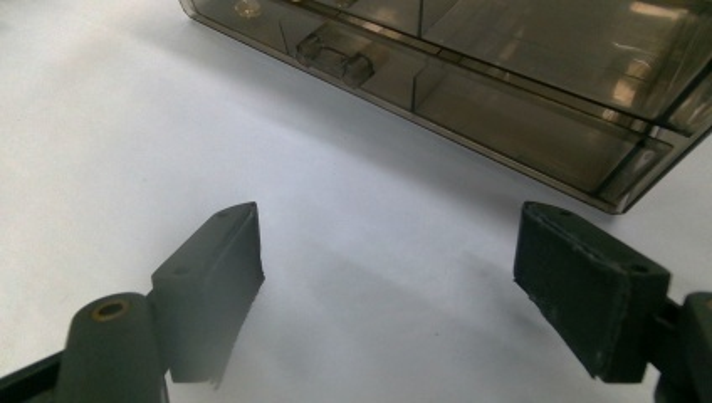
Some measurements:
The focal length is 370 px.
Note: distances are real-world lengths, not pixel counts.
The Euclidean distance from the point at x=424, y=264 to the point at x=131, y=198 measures 11.7 centimetres.
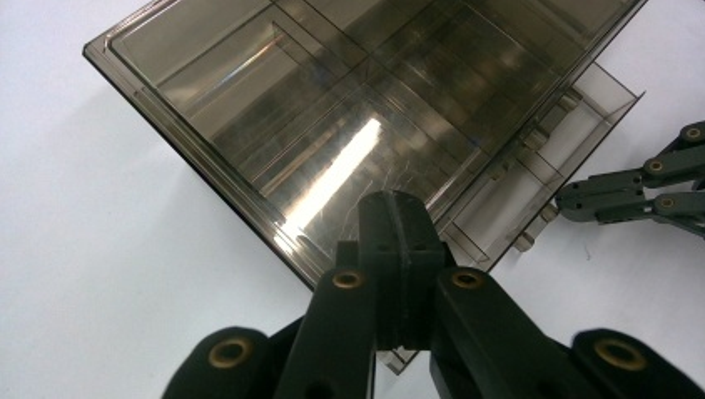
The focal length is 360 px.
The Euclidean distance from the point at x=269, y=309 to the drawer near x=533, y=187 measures 18.1 centimetres.
